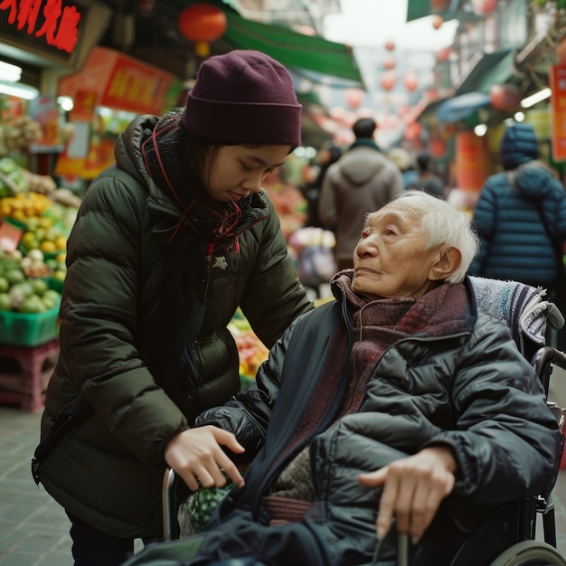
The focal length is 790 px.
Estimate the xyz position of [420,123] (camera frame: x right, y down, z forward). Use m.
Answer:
(4.59, -5.31, 26.20)

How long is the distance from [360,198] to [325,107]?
12694mm

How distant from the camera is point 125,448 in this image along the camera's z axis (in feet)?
7.00

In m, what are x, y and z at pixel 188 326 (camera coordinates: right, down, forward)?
(-0.25, 0.12, 2.11)

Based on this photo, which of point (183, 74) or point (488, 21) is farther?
point (488, 21)

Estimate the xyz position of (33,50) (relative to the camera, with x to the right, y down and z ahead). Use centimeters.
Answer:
(-108, -101, 341)

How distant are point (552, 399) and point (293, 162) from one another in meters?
18.7

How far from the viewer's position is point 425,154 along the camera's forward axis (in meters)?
9.26

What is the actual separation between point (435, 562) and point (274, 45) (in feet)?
32.3

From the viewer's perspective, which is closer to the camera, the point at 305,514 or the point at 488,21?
the point at 305,514

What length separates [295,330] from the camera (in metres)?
2.33

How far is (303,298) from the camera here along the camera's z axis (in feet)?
8.39

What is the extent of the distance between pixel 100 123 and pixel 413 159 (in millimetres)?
20806

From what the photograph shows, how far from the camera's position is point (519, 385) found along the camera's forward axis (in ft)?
6.26

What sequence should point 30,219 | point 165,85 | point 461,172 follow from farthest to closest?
point 461,172 → point 165,85 → point 30,219

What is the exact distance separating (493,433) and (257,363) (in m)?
2.98

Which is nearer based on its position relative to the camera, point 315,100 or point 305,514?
point 305,514

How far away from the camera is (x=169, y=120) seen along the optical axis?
2.14 meters

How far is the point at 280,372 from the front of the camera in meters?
2.29

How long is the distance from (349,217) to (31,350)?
294cm

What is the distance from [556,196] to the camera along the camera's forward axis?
5309mm

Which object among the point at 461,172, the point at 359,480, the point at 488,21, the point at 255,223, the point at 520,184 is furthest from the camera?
the point at 461,172

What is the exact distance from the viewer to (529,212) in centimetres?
532
